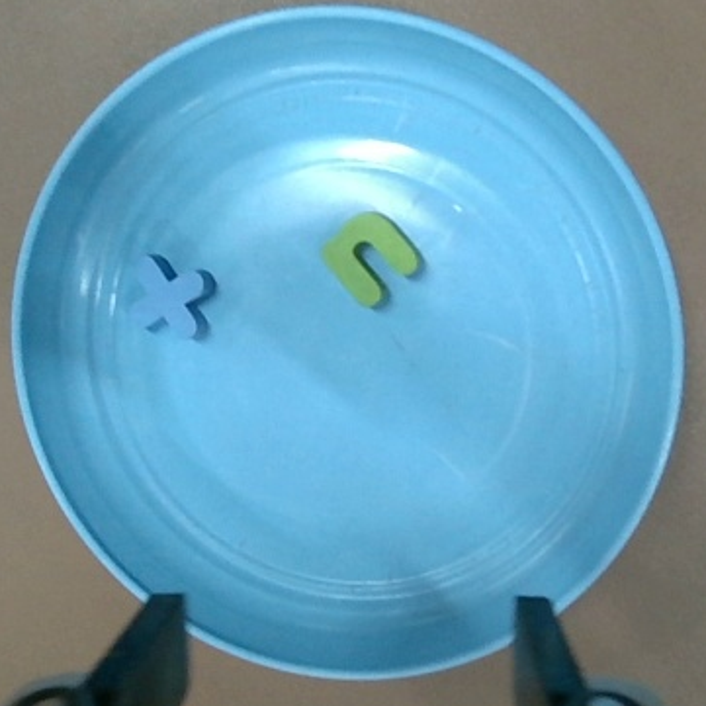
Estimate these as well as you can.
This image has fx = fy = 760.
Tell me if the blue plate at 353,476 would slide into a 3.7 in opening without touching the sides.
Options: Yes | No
No
